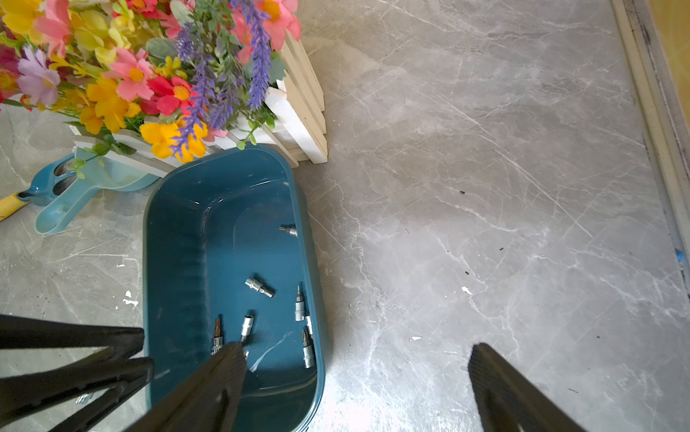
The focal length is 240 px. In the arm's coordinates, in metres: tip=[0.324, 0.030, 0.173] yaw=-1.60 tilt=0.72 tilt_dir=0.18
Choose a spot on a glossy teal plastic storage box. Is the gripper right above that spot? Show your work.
Glossy teal plastic storage box: pixel (221, 204)
Spot straight below the gripper: (381, 307)
Offset right in the picture ~ -0.200 m
Offset up in the picture ~ 0.110 m
Picture right, in the arm's axes = (cos(yaw), sin(yaw)) = (cos(-1.60), sin(-1.60)) = (-0.029, -1.000)
Picture up, in the arm's axes = (-sin(yaw), cos(yaw)) = (1.000, -0.029)
Move = offset right * picture right + offset up * picture up = -0.200 * (-0.029, -1.000) + 0.110 * (1.000, -0.029) = (0.116, 0.197) m
Goal = tip + move = (0.324, 0.030) + (0.116, 0.197) = (0.440, 0.227) m
Length of the move = sqrt(0.116**2 + 0.197**2) = 0.229 m
Lined up (within 0.02 m)? 0.229 >= 0.02, so no
